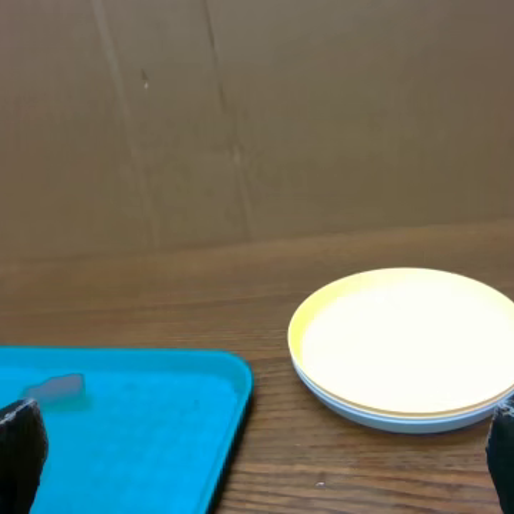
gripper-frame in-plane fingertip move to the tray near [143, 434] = left by 9.3 cm, down by 19.9 cm
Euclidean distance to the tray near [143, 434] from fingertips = 29.0 cm
